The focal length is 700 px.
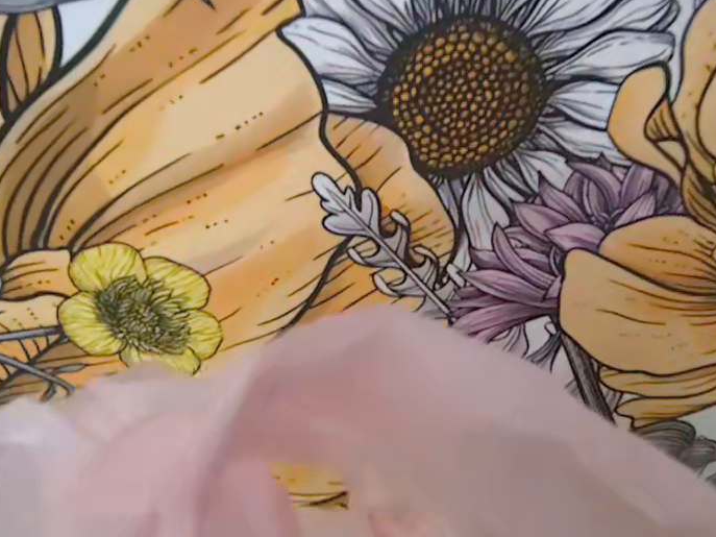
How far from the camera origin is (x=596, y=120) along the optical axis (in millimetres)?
231

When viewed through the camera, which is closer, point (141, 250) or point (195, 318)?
point (141, 250)

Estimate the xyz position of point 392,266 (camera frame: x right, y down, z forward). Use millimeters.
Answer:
(14, -1, 268)

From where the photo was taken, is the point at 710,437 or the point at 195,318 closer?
the point at 195,318

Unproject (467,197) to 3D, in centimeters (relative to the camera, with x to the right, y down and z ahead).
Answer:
(4.0, -2.4, 24.9)

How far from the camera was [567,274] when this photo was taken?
274mm

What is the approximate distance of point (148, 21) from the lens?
0.209 metres

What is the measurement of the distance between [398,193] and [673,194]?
0.339 ft

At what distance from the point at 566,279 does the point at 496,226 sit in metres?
0.041

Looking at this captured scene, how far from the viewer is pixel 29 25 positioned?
0.687ft

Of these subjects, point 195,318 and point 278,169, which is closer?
point 278,169

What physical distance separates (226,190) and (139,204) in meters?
0.030

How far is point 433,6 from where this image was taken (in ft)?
0.680

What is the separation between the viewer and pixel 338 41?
21.3 centimetres

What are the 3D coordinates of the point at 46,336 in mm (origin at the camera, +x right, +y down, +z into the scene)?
(-117, 24, 281)

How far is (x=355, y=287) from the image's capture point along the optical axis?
27.2cm

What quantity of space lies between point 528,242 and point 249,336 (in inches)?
4.54

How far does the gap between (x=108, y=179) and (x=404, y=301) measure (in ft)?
0.377

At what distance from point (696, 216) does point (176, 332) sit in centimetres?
20.6

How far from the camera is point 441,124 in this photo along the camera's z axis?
23.2 cm

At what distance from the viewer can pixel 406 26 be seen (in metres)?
0.211

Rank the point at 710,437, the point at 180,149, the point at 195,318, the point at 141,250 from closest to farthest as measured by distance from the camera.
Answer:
the point at 180,149 → the point at 141,250 → the point at 195,318 → the point at 710,437

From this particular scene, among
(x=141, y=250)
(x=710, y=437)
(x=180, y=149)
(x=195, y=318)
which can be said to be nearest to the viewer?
(x=180, y=149)
